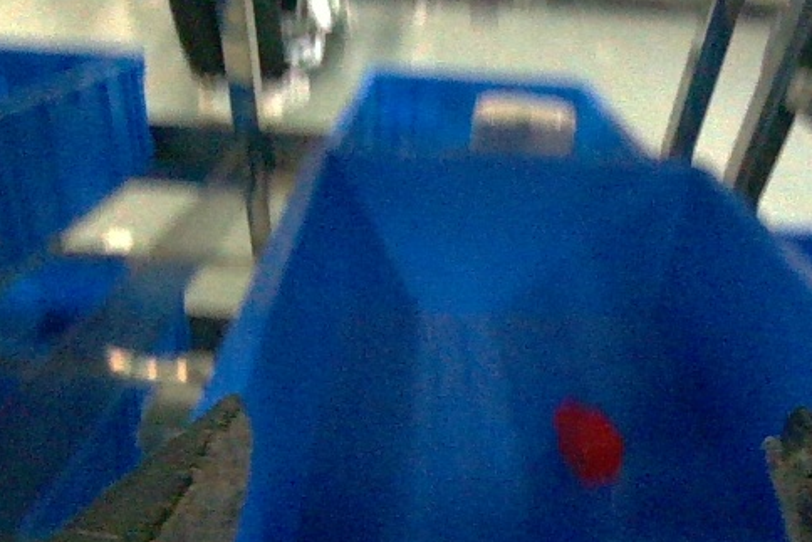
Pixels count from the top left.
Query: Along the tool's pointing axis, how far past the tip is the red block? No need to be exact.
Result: The red block is 11 inches ahead.
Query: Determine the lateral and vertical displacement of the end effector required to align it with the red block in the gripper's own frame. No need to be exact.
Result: The move is 3 inches right and 11 inches down.
